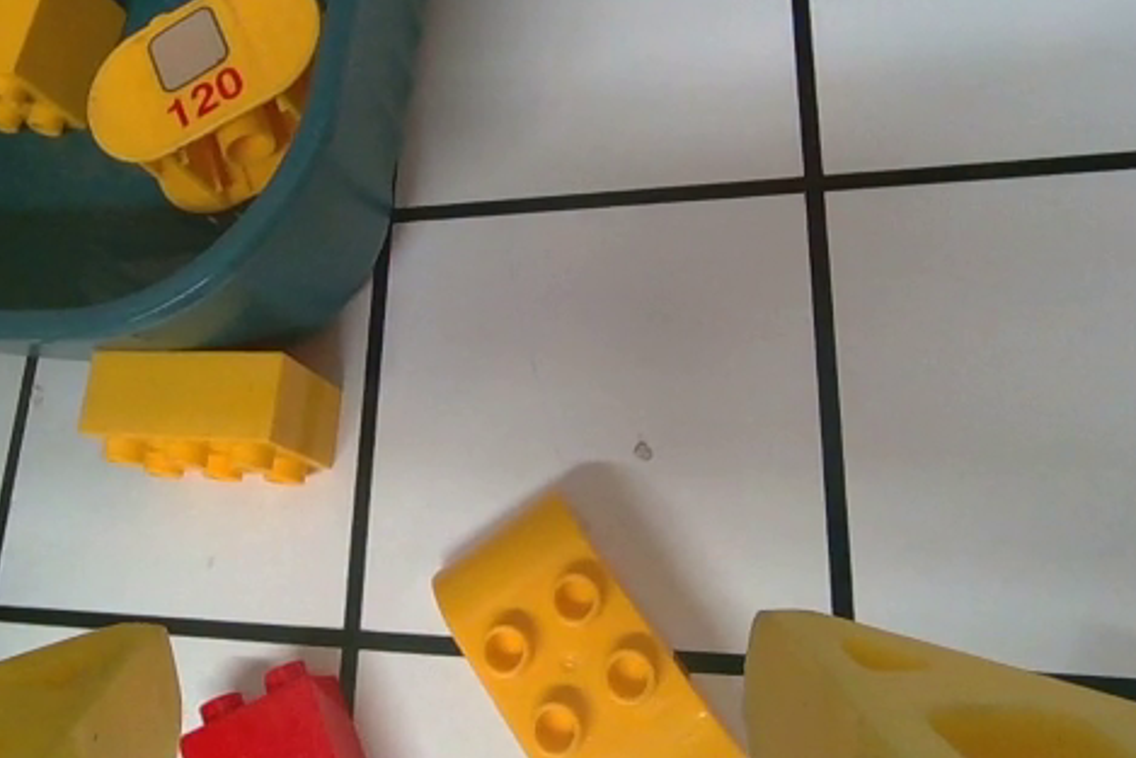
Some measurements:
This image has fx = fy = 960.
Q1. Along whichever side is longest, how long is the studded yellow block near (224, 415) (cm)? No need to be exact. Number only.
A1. 6

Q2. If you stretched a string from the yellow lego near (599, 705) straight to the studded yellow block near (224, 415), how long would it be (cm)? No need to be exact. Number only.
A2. 9

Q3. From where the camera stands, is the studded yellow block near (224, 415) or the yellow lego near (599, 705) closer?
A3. yellow lego

